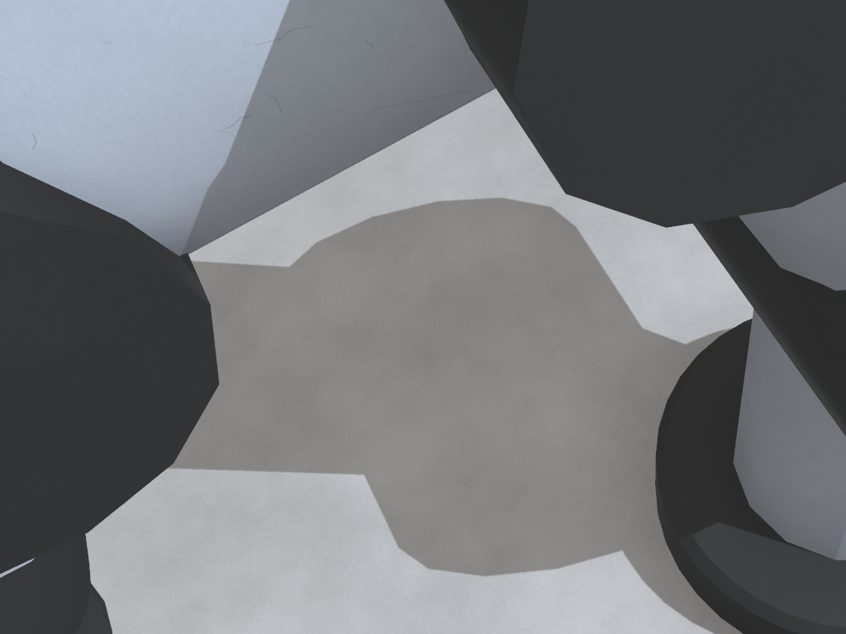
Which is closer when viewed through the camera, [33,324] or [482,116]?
[33,324]

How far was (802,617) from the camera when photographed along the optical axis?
1.416 feet

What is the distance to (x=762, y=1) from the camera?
14.1 cm

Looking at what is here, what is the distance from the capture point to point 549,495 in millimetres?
503

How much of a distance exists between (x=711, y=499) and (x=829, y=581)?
0.047m

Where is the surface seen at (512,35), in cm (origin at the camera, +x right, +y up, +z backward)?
(0.9, 2.8, -13.1)

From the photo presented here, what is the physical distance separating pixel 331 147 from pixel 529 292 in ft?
1.229

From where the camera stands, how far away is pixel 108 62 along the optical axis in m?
0.163

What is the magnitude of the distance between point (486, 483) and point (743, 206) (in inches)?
13.59

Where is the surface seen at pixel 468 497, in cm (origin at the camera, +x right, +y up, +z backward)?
(1.7, -7.0, -50.8)

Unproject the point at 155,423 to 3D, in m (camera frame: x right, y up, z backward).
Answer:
(-0.044, -0.018, -0.217)

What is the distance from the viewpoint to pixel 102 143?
6.72 inches

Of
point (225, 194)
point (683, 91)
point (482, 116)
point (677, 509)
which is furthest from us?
point (482, 116)

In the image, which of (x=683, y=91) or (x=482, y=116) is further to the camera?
(x=482, y=116)

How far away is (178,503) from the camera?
52.5 centimetres

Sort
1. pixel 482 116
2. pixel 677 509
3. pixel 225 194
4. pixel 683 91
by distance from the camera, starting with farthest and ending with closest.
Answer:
pixel 482 116
pixel 677 509
pixel 225 194
pixel 683 91

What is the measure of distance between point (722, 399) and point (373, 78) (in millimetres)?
334

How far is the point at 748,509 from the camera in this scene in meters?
0.453

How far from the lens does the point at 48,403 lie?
200mm

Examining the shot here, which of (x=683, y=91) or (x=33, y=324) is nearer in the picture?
(x=683, y=91)

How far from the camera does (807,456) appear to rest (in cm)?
38.5

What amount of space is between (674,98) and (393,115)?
4.4 cm

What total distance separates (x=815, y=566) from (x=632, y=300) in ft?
0.470
